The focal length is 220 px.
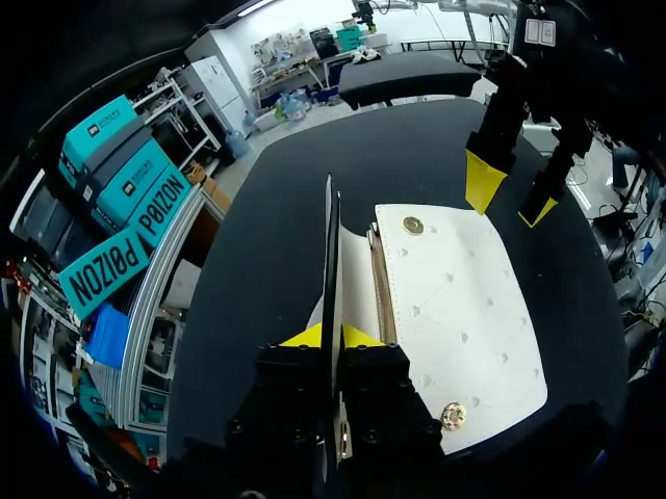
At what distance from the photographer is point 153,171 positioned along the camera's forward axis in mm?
616

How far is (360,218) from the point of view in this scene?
0.313 metres

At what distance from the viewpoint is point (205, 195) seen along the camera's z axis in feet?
2.752

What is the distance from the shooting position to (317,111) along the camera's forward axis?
129.60 inches

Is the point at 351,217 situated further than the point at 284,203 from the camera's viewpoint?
No

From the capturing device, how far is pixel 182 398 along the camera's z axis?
0.228 m

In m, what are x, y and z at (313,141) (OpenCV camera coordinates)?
(-0.050, -0.277, 0.533)

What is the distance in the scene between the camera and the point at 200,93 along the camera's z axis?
2.710m

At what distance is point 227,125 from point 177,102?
1104mm

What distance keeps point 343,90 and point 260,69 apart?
4686 mm

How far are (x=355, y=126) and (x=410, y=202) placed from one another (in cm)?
33.1

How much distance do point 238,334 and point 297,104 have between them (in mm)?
3862

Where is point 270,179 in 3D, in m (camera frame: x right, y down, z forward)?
(-0.148, -0.161, 0.491)

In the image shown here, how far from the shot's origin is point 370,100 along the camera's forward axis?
2.737 ft

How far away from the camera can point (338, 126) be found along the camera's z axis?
54.5 cm

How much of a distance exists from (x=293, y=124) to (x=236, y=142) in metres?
1.007

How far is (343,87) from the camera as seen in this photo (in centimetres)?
85.2

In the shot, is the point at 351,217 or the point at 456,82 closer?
the point at 351,217

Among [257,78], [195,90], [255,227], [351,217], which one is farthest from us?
[257,78]

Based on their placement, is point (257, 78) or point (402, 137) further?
point (257, 78)

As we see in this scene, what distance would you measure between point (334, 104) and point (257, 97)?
1908 mm

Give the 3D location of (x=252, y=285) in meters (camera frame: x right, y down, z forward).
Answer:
(-0.121, 0.058, 0.313)

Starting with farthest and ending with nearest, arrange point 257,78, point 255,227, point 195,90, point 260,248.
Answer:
point 257,78 > point 195,90 > point 255,227 > point 260,248
